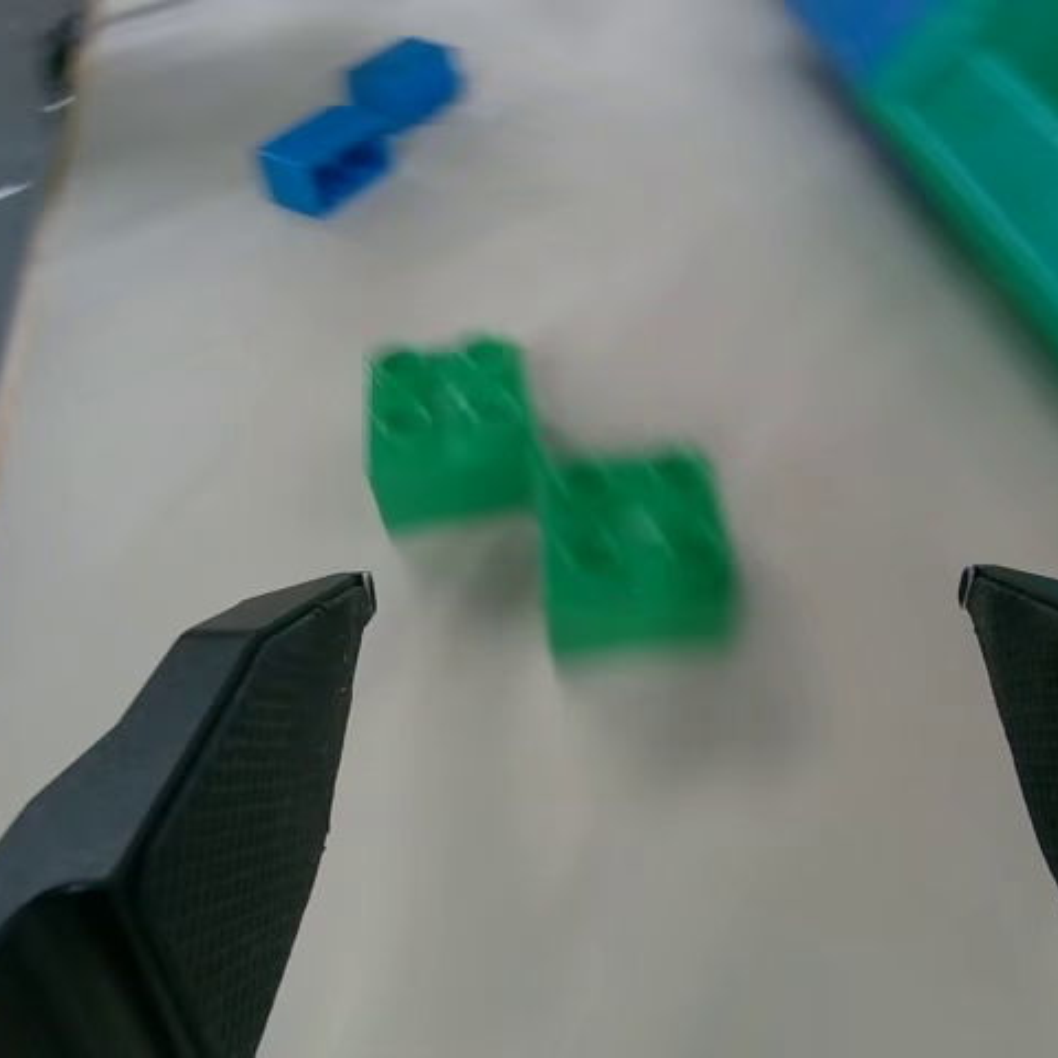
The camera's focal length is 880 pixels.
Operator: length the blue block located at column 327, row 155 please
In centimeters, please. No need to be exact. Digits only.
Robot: 4
